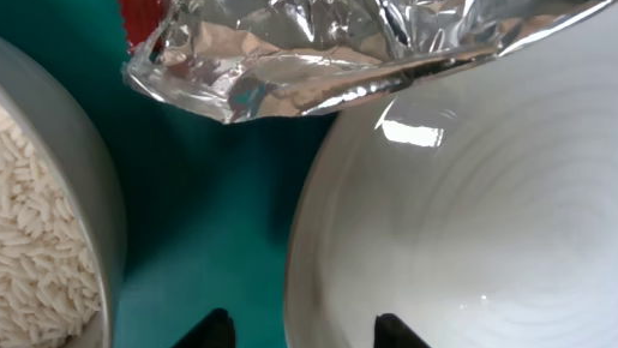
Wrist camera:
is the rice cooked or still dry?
looks dry and uncooked
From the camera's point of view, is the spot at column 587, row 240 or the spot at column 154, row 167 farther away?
the spot at column 587, row 240
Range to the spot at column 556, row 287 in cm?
about 13.4 centimeters
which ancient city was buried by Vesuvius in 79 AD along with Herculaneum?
Pompeii
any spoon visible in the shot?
no, no spoon
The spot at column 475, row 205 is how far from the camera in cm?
about 12.0 centimeters
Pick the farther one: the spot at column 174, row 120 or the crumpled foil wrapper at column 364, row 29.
the spot at column 174, row 120
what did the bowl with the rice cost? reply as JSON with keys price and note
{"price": null, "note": "can't tell the price from a photo"}
